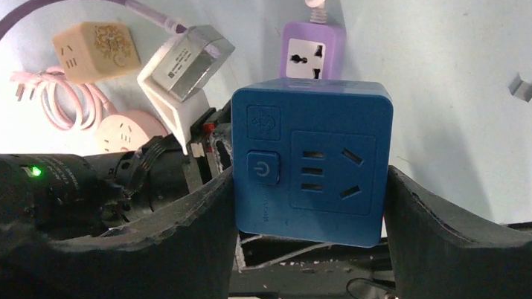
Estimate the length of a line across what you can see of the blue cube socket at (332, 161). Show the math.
True size ≈ 5.6 cm
Edges: (233, 156), (388, 165)
Apparent size = √((388 − 233)² + (165 − 156)²) = 155 px
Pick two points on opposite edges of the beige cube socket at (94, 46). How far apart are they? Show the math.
True size ≈ 6.3 cm
Edges: (88, 21), (103, 80)
Apparent size = √((103 − 88)² + (80 − 21)²) = 61 px
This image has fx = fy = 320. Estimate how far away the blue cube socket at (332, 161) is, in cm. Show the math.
Distance from the camera = focal length × true size ÷ apparent size = 320 × 5.6 ÷ 155 = 11.6 cm
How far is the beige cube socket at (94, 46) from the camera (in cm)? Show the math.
Distance from the camera = focal length × true size ÷ apparent size = 320 × 6.3 ÷ 61 = 33.0 cm
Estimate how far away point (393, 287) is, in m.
0.336
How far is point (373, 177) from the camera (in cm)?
11.1
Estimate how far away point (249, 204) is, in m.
0.124
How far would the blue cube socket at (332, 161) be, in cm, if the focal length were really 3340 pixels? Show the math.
Distance from the camera = focal length × true size ÷ apparent size = 3340 × 5.6 ÷ 155 = 120.7 cm
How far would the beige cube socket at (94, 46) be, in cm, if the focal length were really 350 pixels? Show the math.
Distance from the camera = focal length × true size ÷ apparent size = 350 × 6.3 ÷ 61 = 36.1 cm
